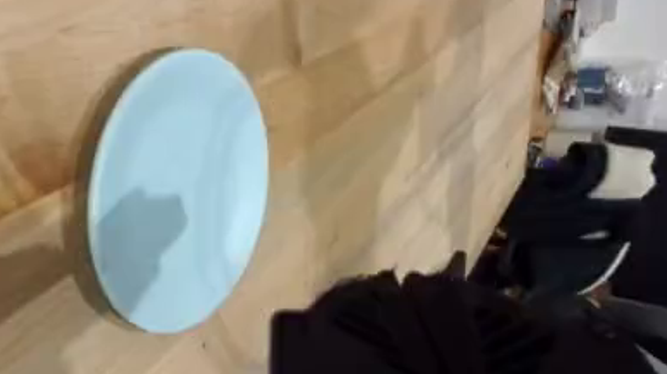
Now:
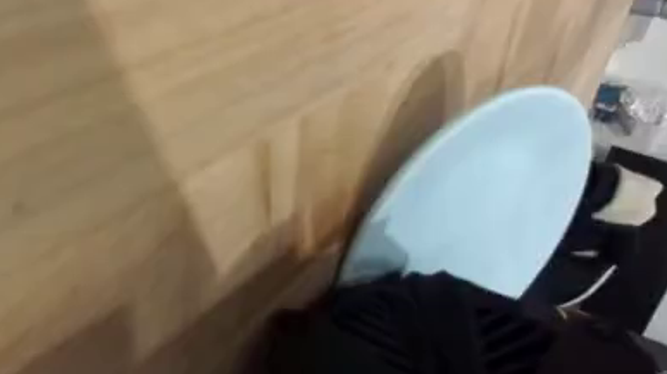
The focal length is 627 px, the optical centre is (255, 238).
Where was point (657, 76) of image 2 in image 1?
[637, 51]
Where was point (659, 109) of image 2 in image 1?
[647, 82]
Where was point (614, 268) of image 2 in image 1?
[628, 244]
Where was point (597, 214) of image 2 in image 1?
[594, 193]
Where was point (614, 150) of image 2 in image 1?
[610, 130]
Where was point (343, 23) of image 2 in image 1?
out of view
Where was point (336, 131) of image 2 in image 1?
[11, 84]
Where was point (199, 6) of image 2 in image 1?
out of view
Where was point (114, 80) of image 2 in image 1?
out of view
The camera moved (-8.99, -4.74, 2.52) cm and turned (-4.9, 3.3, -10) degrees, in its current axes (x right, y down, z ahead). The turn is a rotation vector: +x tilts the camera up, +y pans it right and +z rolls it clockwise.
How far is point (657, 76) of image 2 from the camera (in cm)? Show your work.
Match in image 1: (637, 51)
Lens distortion: small
Corrected for the turn = (637, 51) rotated by (4.9, -3.3, 10) degrees = (628, 65)
Disparity in x = 628 − 657 = -29 px
Pixels from centre = 628 − 255 = 373 px
Depth = (focal length × move right − pixels from centre × move ahead) / disparity = (627 × (-8.99) − 373 × 2.52) / (-29) = (-5636.73 − 939.96) / (-29) = -6576.69 / (-29) = 226.8 cm
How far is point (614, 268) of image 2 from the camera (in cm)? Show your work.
Match in image 1: (628, 244)
Lens distortion: small
Corrected for the turn = (628, 244) rotated by (4.9, -3.3, 10) degrees = (578, 251)
Disparity in x = 578 − 614 = -36 px
Pixels from centre = 578 − 255 = 323 px
Depth = (focal length × move right − pixels from centre × move ahead) / disparity = (627 × (-8.99) − 323 × 2.52) / (-36) = (-5636.73 − 813.96) / (-36) = -6450.69 / (-36) = 179.2 cm
